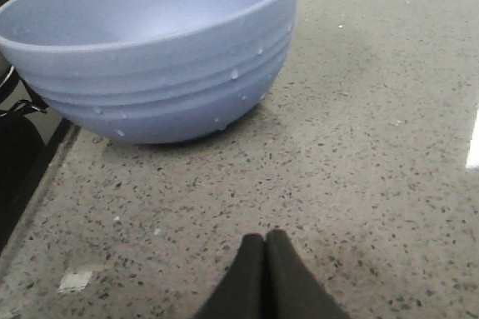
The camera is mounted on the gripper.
Query: you're the gripper. is the light blue bowl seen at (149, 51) less than 4 centimeters from your fingertips?
Result: no
